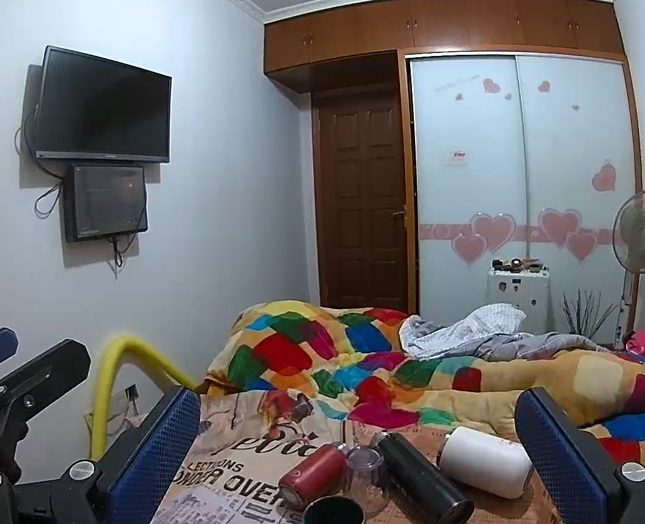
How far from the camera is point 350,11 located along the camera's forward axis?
2.253 metres

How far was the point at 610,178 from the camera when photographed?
179.2 centimetres

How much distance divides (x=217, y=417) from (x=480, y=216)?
1921 mm

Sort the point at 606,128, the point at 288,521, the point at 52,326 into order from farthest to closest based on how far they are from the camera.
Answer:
1. the point at 606,128
2. the point at 52,326
3. the point at 288,521

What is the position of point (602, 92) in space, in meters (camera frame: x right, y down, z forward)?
(1.737, -1.126, 1.721)

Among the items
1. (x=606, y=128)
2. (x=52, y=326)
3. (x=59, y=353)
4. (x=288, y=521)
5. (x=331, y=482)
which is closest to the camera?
(x=59, y=353)

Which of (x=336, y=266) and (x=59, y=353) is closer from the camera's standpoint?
(x=59, y=353)

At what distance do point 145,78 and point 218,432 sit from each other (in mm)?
1518

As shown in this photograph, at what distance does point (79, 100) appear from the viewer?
3.747ft

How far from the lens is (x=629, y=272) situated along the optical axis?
155.0 cm

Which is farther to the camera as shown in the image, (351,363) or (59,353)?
(351,363)

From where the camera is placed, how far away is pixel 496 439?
1.497 ft

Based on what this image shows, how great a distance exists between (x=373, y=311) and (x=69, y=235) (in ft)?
4.077

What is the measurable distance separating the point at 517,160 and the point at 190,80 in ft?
6.505

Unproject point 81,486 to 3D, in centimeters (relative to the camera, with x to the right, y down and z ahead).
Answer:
(-6.0, 5.2, 6.4)

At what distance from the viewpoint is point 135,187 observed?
1472mm

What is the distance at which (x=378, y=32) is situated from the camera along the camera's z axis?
7.239 ft

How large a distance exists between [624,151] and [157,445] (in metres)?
2.633

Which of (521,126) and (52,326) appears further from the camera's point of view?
(521,126)

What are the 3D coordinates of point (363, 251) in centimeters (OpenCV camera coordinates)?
(34.1, -8.7, 312.7)

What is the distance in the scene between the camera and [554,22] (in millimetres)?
1732

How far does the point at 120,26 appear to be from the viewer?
1316 mm

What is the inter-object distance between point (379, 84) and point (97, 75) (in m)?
2.304
